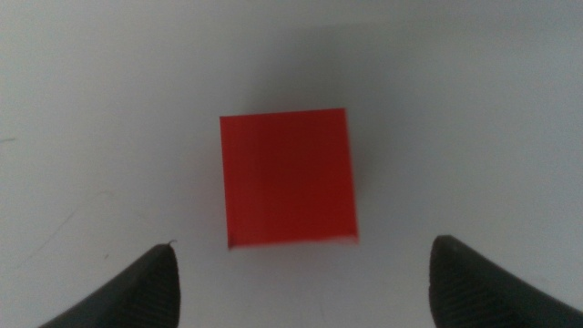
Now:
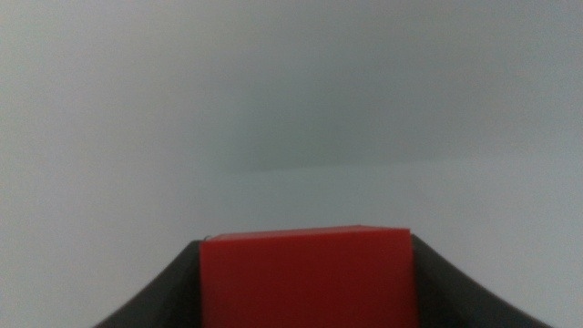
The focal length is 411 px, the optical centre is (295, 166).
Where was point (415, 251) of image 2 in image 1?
on the gripper
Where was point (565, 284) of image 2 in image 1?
out of view
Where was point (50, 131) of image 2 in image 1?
[121, 242]
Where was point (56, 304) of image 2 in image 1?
out of view
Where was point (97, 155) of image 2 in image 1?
hidden
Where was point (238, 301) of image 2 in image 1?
moved
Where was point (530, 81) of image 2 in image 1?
out of view
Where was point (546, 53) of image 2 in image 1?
out of view
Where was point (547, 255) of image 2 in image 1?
out of view
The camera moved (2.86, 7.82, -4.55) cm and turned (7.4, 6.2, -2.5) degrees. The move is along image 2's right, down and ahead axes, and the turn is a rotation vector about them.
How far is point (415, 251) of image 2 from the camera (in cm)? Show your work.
Same point in image 1: it moves with the camera, so can't triangulate
Depth ~ 10.4 cm
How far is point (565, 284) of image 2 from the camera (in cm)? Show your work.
Same point in image 1: out of view, so can't triangulate
Depth ~ 26.2 cm
